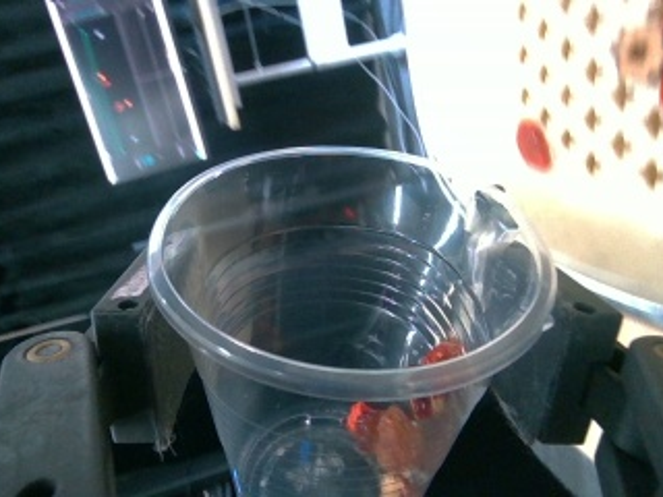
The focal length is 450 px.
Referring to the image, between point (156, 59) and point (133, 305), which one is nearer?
point (133, 305)

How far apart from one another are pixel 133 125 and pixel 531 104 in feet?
5.271

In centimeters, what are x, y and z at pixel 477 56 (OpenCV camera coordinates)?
(5.0, -6.7, 16.0)

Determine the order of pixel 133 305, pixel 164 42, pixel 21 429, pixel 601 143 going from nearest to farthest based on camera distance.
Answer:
1. pixel 21 429
2. pixel 133 305
3. pixel 601 143
4. pixel 164 42

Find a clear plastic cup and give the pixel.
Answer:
[340,311]

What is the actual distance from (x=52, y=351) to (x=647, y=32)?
136 mm

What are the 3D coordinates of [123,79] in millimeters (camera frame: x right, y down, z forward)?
(-711, -577, 1473)

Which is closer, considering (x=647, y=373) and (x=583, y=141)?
(x=647, y=373)

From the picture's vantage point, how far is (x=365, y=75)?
1992 mm

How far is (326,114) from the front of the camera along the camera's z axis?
2.007 meters

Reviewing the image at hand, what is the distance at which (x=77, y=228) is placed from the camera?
1912 millimetres

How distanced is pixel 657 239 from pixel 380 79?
203.5 cm

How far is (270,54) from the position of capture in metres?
1.792

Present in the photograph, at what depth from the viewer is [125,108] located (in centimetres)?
149.7

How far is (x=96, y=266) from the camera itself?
197.5 cm

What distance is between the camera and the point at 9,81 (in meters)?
1.688

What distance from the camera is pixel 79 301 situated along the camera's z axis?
2011 mm

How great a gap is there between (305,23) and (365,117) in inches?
21.15
